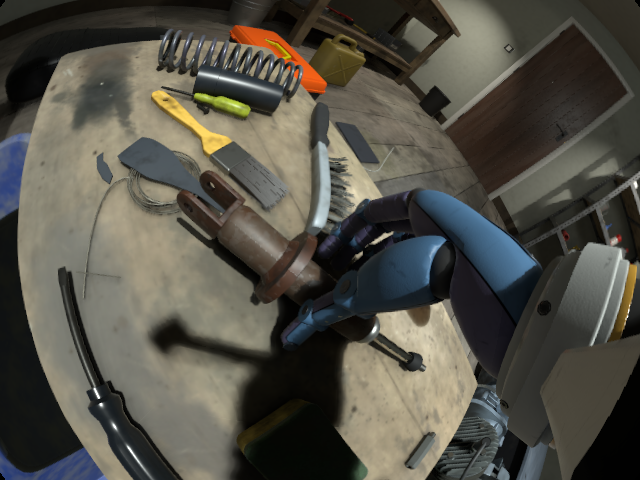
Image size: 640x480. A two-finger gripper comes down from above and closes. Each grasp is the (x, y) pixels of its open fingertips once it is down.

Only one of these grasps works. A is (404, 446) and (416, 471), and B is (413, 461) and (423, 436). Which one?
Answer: A

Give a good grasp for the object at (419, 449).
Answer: [[401, 474], [433, 424]]

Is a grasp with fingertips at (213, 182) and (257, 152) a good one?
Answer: Yes

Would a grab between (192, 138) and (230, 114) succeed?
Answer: No

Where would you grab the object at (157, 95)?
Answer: [[202, 172], [242, 141]]

